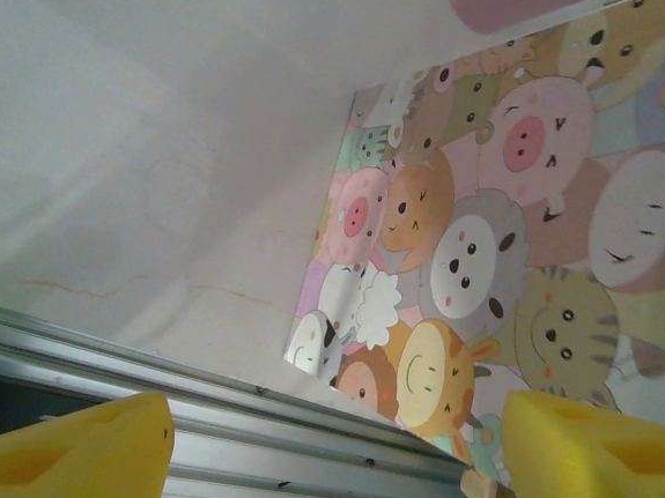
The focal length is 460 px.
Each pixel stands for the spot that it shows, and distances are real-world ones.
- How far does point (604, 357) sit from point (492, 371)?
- 47 millimeters
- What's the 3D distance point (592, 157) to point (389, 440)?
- 313 millimeters
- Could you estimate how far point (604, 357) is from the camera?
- 162 millimeters
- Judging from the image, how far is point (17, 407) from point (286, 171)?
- 207 millimeters
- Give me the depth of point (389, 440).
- 406 millimeters
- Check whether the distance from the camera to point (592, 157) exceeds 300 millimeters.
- no
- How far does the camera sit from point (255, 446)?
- 327 millimeters
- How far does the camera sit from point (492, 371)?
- 197 millimeters
